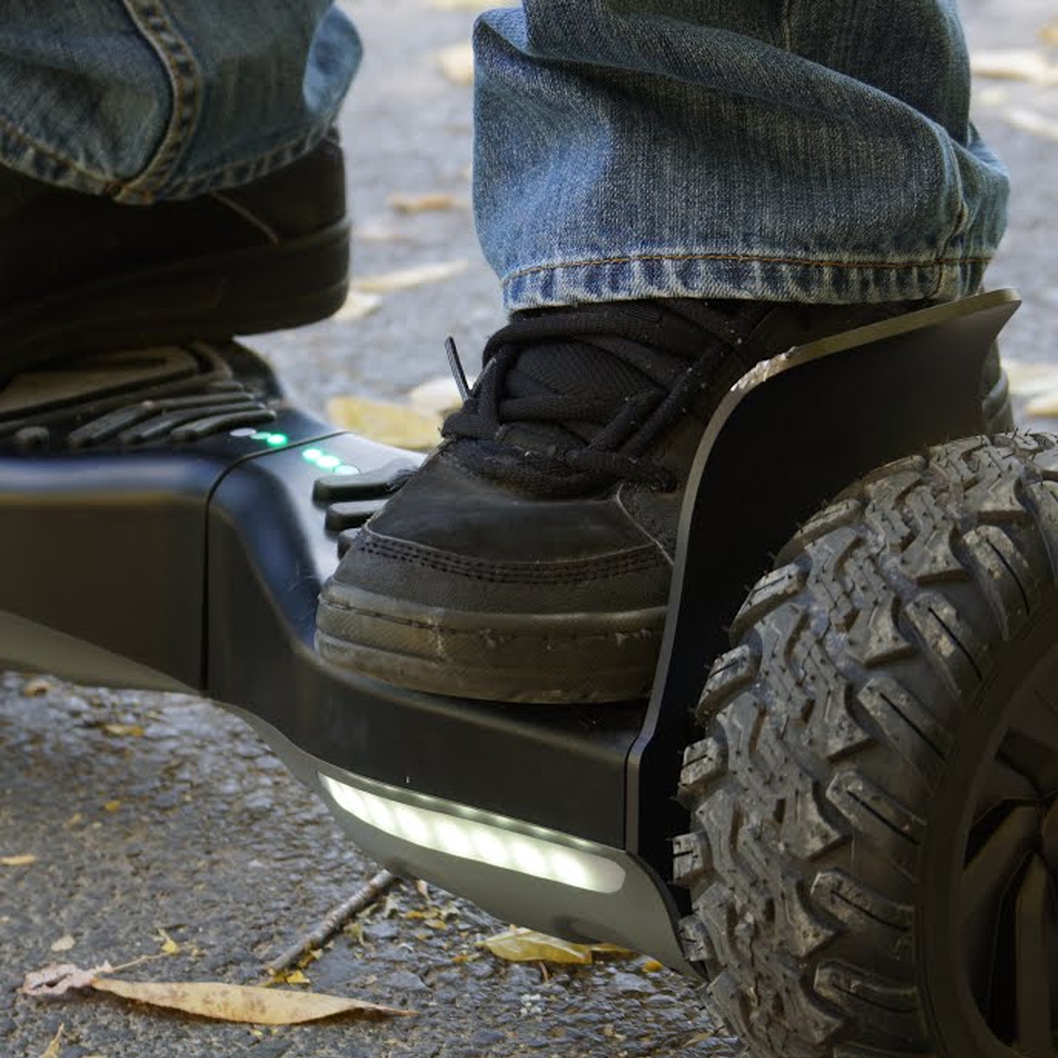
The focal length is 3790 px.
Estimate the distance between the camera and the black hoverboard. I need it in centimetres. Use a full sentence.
The depth of the black hoverboard is 105.7 centimetres.
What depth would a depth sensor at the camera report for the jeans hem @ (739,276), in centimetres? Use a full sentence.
From the lens, the jeans hem @ (739,276) is about 113.6 centimetres away.
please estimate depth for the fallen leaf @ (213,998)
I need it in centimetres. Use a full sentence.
The fallen leaf @ (213,998) appears at a camera distance of 125.8 centimetres.
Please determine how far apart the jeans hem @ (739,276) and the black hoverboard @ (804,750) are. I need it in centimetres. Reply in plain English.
Straight-line distance, the jeans hem @ (739,276) to the black hoverboard @ (804,750): 16.1 centimetres.
